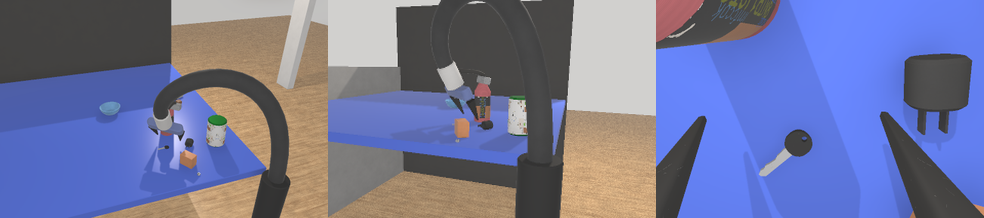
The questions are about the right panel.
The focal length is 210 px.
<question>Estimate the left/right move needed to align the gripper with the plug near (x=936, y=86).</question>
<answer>right: 74 mm</answer>
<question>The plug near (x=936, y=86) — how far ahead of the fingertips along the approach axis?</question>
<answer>about 5 mm</answer>
